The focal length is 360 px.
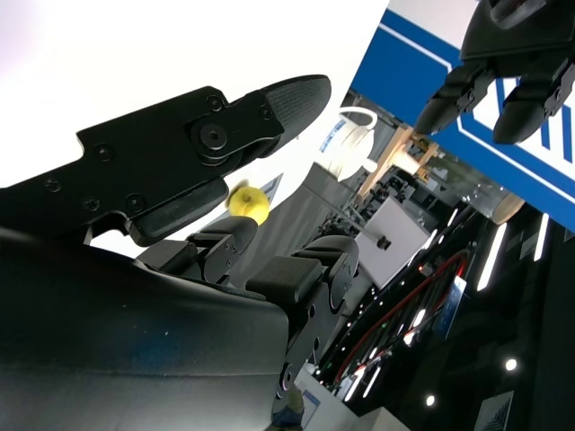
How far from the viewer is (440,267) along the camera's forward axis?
502.5 centimetres

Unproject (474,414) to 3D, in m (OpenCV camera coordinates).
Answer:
(1.707, 1.816, 3.236)

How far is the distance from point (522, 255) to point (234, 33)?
472.5cm

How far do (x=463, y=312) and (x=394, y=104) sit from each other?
3.946 meters

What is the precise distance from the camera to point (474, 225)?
518.8cm

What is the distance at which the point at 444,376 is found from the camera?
386.4 centimetres

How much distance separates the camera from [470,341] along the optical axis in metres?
3.894

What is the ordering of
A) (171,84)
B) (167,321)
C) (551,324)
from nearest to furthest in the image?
(167,321) → (171,84) → (551,324)

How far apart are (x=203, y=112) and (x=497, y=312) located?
4.539 meters

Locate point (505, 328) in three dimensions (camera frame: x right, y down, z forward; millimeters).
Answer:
(2215, 1134, 3608)

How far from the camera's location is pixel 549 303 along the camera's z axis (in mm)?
3353

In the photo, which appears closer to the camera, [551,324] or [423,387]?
[551,324]

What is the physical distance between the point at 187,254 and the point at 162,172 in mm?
50

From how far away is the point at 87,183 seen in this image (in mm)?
71

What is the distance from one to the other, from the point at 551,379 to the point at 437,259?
8.563ft

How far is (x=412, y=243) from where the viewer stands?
1552 mm

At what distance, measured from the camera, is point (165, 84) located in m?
0.262

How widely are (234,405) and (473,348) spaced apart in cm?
441.3

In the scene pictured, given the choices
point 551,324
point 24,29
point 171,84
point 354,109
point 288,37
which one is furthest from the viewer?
point 551,324

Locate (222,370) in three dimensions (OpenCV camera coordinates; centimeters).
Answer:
(-1.4, 3.1, 7.3)

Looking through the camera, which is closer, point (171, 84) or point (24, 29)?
point (24, 29)

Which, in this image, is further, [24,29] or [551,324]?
[551,324]

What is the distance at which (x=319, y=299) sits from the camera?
0.386 feet
